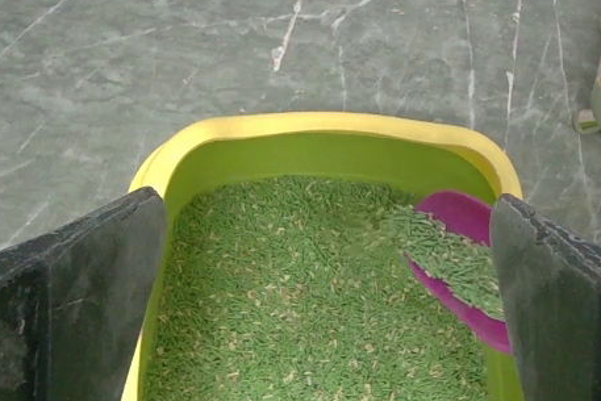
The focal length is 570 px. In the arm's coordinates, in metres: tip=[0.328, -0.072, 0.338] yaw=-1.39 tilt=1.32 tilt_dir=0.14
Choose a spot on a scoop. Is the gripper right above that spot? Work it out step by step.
Scoop: pixel (450, 205)
Going straight down, the gripper lands at: (276, 324)
Error right in the image ≈ 0.096 m
Error up in the image ≈ 0.059 m
Image right, in the arm's axes = (cos(yaw), sin(yaw)) = (cos(-1.39), sin(-1.39)) = (0.180, -0.984)
Image up, in the arm's axes = (-sin(yaw), cos(yaw)) = (0.984, 0.180)
Move = error right · image right + error up · image up = 0.096 · (0.180, -0.984) + 0.059 · (0.984, 0.180) = (0.075, -0.084) m
Target = tip + move = (0.328, -0.072) + (0.075, -0.084) = (0.403, -0.156) m
Distance to move = √(0.075² + (-0.084)²) = 0.113 m
Lined up (within 0.02 m)? 0.113 ≥ 0.02, so no
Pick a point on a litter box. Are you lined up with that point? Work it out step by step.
Litter box: pixel (295, 133)
Going straight down, the gripper lands at: (276, 324)
Error right in the image ≈ 0.003 m
Error up in the image ≈ 0.119 m
Image right, in the arm's axes = (cos(yaw), sin(yaw)) = (cos(-1.39), sin(-1.39)) = (0.180, -0.984)
Image up, in the arm's axes = (-sin(yaw), cos(yaw)) = (0.984, 0.180)
Move = error right · image right + error up · image up = 0.003 · (0.180, -0.984) + 0.119 · (0.984, 0.180) = (0.118, 0.018) m
Target = tip + move = (0.328, -0.072) + (0.118, 0.018) = (0.446, -0.054) m
Distance to move = √(0.118² + 0.018²) = 0.119 m
Lined up (within 0.02 m)? 0.119 ≥ 0.02, so no
